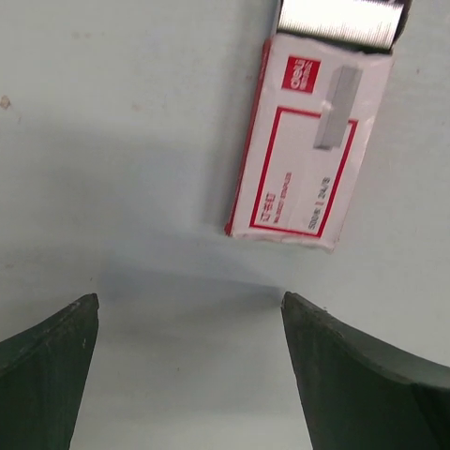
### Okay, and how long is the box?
6.5 centimetres.

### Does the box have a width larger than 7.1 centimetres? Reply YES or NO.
NO.

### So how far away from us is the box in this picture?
11.2 centimetres.

